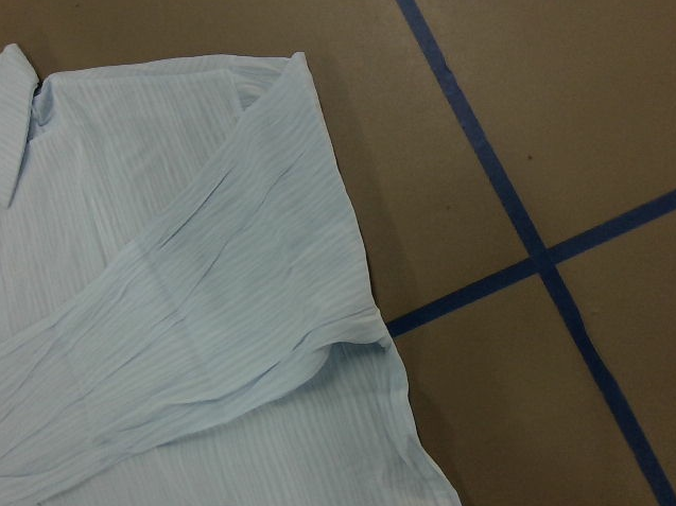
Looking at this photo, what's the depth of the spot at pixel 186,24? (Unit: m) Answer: 0.350 m
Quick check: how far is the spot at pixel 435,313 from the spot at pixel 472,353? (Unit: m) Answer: 0.031 m
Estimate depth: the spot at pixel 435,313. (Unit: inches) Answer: 11.6 in
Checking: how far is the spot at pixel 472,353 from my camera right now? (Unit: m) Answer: 0.287 m
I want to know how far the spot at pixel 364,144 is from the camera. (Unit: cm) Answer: 31.2 cm
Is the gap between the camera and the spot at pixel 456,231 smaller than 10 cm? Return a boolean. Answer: False
